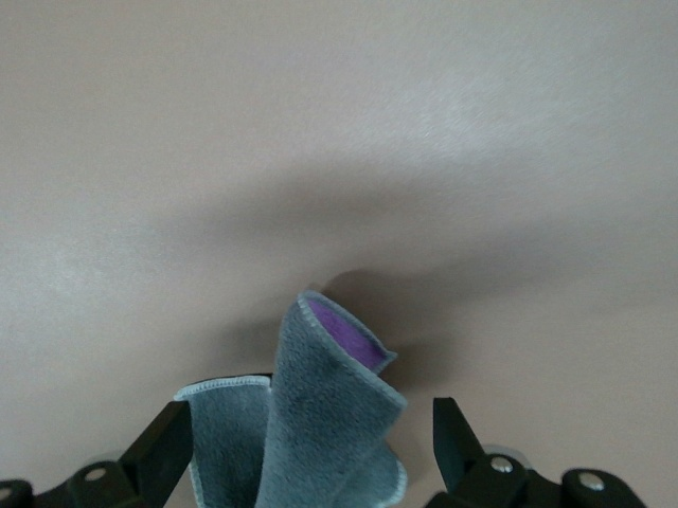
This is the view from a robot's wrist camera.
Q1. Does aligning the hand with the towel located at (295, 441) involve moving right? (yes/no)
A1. no

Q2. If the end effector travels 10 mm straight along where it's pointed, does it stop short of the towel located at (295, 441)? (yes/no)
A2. yes

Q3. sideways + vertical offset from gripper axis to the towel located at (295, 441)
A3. left 11 mm; down 33 mm

